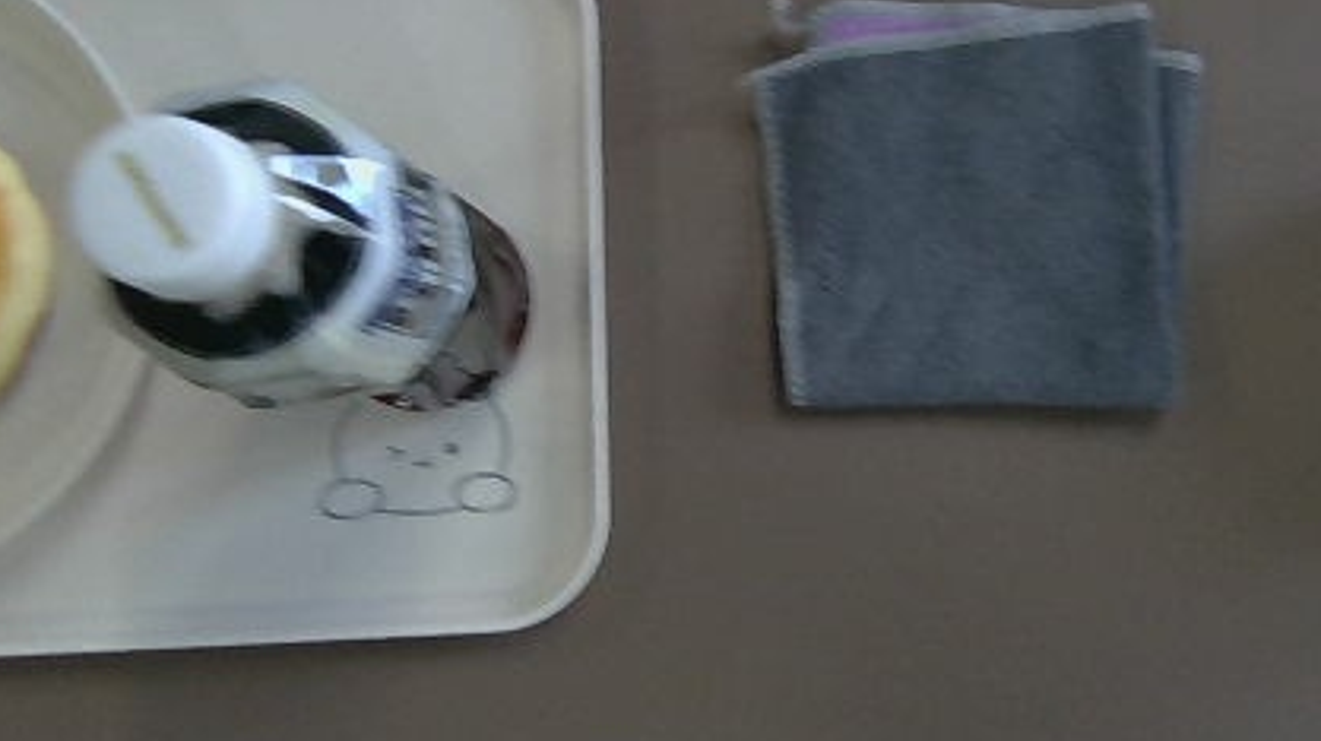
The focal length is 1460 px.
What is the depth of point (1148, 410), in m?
0.47
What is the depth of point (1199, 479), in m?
0.47
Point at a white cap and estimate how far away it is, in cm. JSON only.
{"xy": [175, 213], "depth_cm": 25.1}
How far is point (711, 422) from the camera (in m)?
0.46
